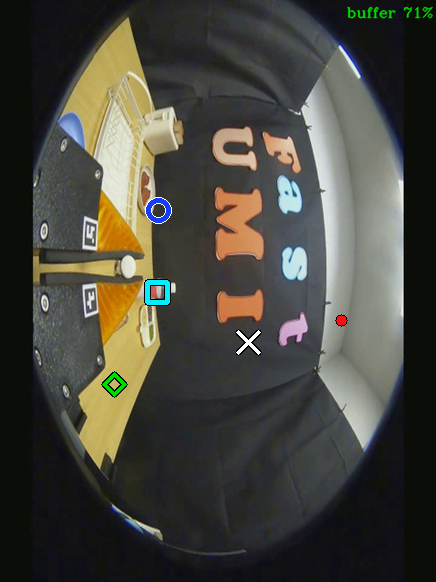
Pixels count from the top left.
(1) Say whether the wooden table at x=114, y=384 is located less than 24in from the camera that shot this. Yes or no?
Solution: yes
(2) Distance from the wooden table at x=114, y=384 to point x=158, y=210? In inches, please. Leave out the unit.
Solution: 29.4
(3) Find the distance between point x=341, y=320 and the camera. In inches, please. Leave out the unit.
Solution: 60.5
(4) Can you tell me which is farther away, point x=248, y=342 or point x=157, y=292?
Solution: point x=248, y=342
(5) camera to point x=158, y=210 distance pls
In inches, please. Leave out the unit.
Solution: 32.4
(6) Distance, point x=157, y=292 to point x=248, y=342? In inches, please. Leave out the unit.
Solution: 24.7
